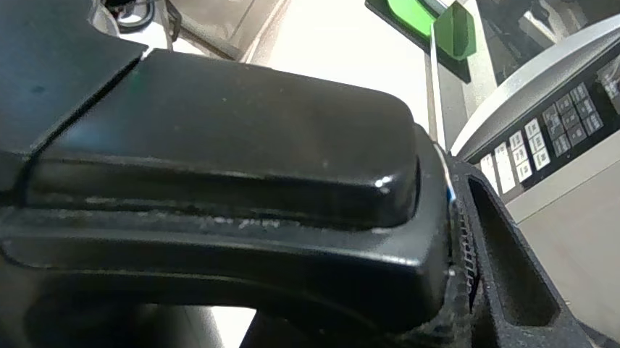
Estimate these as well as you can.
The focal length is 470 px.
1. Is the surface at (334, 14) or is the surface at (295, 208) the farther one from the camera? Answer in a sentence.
The surface at (334, 14) is further.
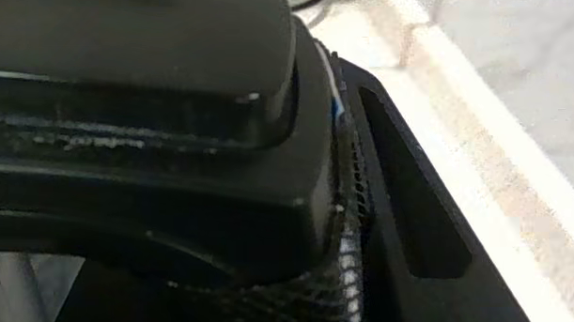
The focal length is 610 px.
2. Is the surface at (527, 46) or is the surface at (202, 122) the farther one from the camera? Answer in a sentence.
The surface at (527, 46) is further.
